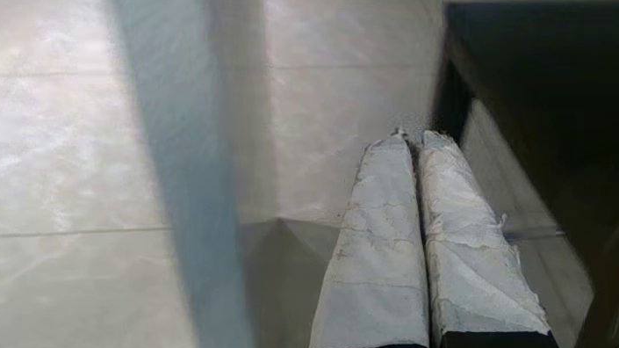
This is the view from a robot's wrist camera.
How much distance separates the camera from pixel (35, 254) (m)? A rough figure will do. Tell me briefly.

It's 1.1 m away.

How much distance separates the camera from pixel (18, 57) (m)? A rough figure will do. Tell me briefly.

It's 1.6 m away.

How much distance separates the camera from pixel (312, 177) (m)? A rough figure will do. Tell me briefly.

It's 1.3 m away.

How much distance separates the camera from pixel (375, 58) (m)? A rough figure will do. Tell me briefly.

It's 1.6 m away.

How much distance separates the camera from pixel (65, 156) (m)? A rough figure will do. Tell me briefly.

It's 1.3 m away.

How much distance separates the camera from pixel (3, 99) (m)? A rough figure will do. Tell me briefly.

It's 1.5 m away.

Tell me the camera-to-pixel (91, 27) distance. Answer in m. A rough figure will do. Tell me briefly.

Depth: 1.8 m.

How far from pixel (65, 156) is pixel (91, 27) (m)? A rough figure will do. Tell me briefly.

Estimated: 0.6 m.

